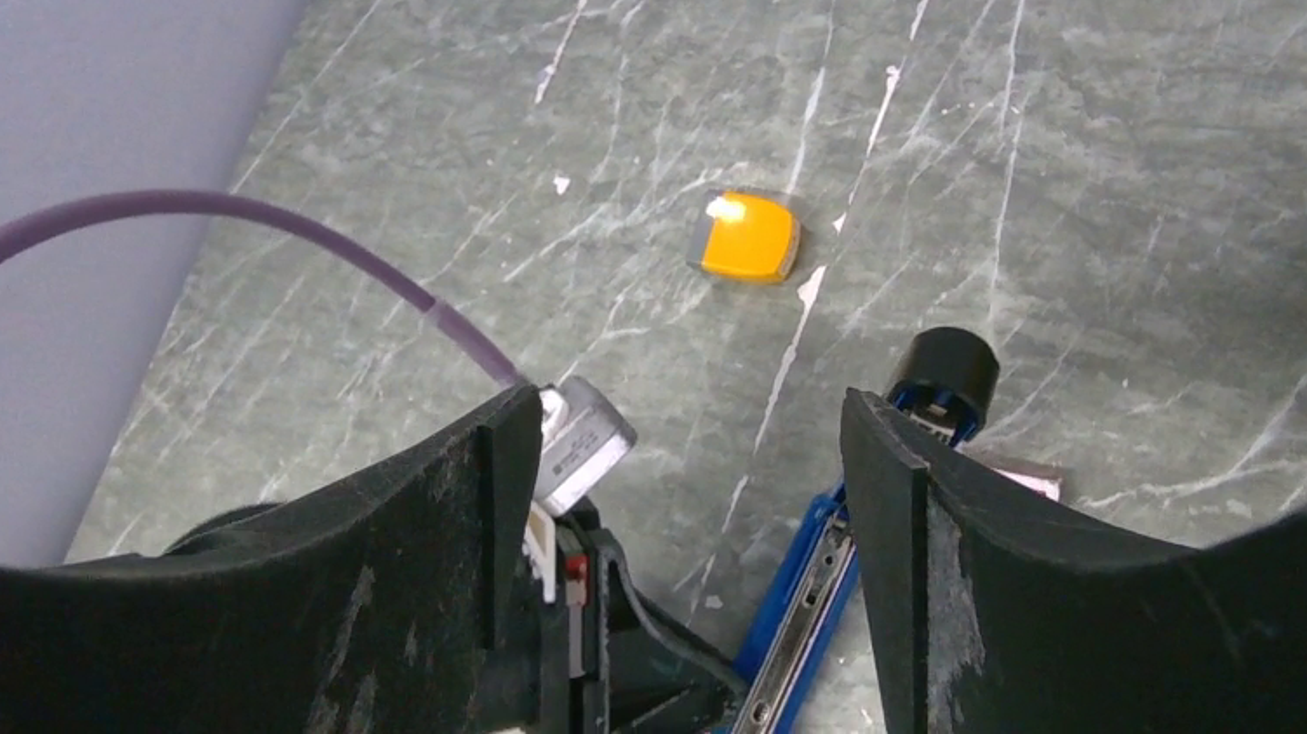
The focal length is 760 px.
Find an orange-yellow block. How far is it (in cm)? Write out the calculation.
Location: (749, 230)
Edge pixels: (696, 225), (795, 249)
Size in pixels = √((795 − 696)² + (249 − 225)²) = 102 px
Actual size ≈ 5.4 cm
Distance from the camera = focal length × actual size ÷ size in pixels = 760 × 5.4 ÷ 102 = 40.2 cm
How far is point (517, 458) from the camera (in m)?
0.13
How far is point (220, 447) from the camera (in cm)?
54.2
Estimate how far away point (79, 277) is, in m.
0.55
